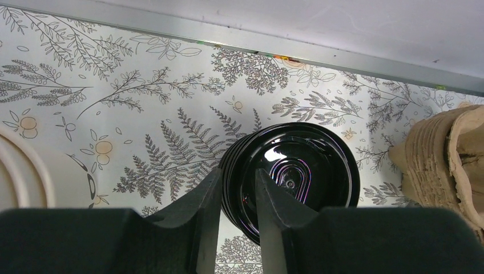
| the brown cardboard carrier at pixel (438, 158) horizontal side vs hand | Right |
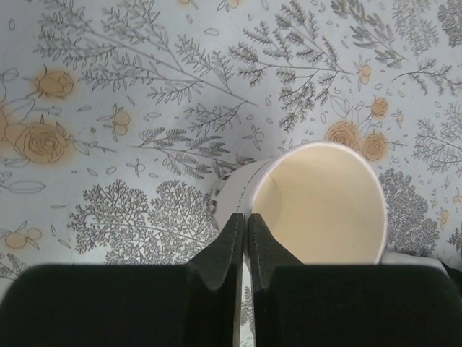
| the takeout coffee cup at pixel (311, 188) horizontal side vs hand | Right |
